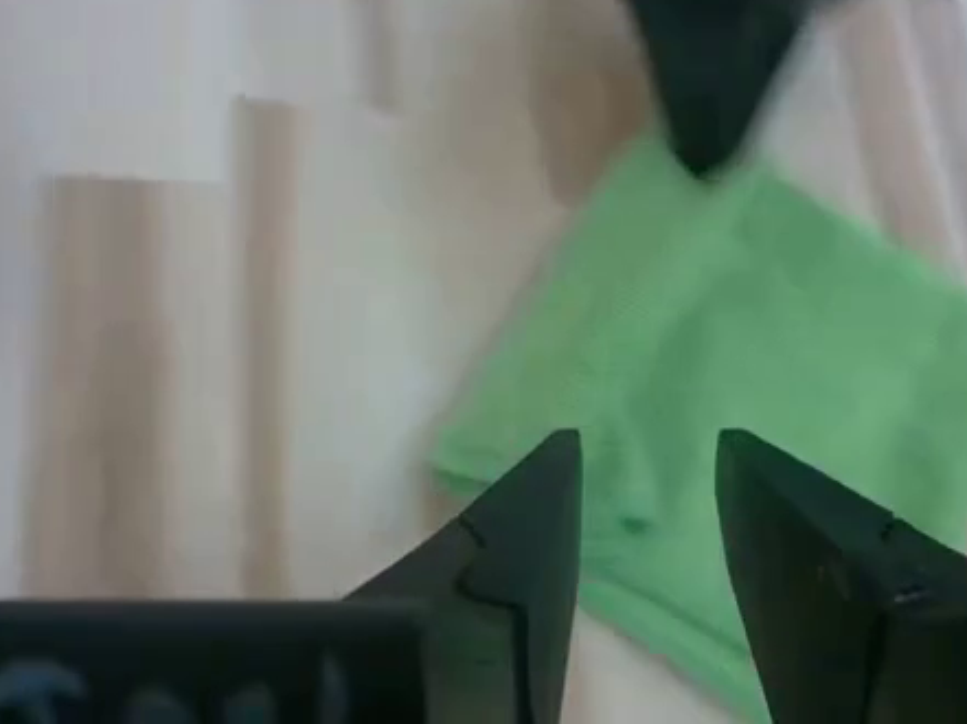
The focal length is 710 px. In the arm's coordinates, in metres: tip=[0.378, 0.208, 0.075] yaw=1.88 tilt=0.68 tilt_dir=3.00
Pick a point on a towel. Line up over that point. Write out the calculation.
Towel: at (757, 382)
Going straight down, the gripper lands at: (506, 476)
Gap right in the picture ~ 0.082 m
Gap up in the picture ~ 0.032 m
Picture right, in the arm's axes = (cos(yaw), sin(yaw)) = (cos(1.88), sin(1.88)) = (-0.304, 0.953)
Picture up, in the arm's axes = (-sin(yaw), cos(yaw)) = (-0.953, -0.304)
Move = gap right * picture right + gap up * picture up = 0.082 * (-0.304, 0.953) + 0.032 * (-0.953, -0.304) = (-0.055, 0.068) m
Goal = tip + move = (0.378, 0.208) + (-0.055, 0.068) = (0.323, 0.276) m
Distance to move = sqrt((-0.055)**2 + 0.068**2) = 0.087 m
Lined up before moving (within 0.02 m)? 0.087 >= 0.02, so no
